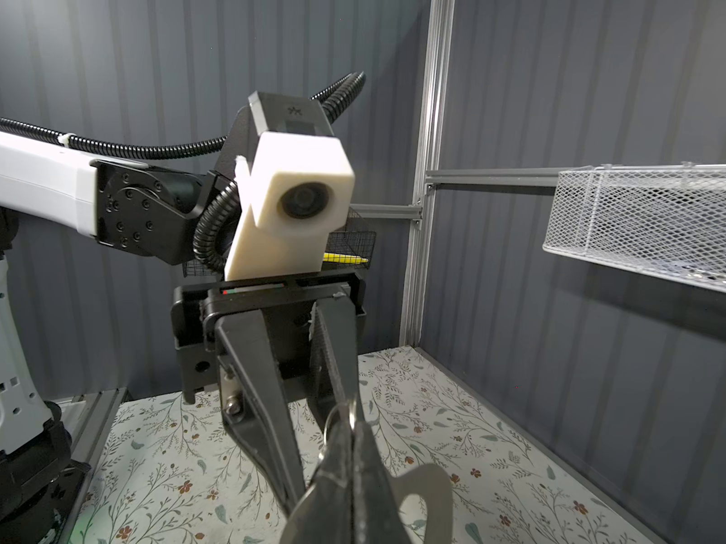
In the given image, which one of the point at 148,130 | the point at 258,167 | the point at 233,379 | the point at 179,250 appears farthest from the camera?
the point at 148,130

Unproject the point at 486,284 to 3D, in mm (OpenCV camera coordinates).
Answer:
(283, 26, 715)

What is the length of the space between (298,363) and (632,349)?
1.764ft

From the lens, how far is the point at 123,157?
0.232 meters

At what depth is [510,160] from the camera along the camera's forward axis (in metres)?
0.636

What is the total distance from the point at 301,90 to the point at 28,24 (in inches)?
17.75

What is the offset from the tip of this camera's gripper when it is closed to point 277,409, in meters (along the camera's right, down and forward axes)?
(-0.029, 0.002, 0.023)

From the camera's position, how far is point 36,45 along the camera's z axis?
477 millimetres

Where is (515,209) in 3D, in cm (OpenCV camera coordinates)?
(31.1, -12.1, 63.5)

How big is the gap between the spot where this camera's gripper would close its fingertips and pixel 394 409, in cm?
60.1

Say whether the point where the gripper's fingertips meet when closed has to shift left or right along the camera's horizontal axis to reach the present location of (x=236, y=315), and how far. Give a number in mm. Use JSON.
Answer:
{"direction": "left", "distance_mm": 54}

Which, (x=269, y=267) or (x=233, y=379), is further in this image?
(x=269, y=267)

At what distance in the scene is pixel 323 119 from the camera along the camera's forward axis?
11.4 cm

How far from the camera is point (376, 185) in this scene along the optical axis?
0.801m

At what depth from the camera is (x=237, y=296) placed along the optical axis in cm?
14.9

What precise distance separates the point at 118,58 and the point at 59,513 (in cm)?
66.7

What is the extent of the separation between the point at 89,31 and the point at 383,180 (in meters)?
0.624

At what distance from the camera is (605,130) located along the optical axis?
1.592ft

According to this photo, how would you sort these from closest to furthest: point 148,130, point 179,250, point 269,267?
point 269,267
point 179,250
point 148,130

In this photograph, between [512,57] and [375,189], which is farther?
[375,189]

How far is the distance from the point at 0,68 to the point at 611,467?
1.161 m

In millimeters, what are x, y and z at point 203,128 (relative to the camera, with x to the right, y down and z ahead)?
(-324, -273, 602)

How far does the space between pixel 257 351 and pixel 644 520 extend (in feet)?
2.169

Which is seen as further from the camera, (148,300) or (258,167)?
(148,300)

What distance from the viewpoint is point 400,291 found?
0.914 meters

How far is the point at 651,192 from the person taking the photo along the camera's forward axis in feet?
1.238

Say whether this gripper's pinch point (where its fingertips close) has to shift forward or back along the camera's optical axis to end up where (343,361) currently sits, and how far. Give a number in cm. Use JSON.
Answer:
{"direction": "forward", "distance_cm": 4.4}
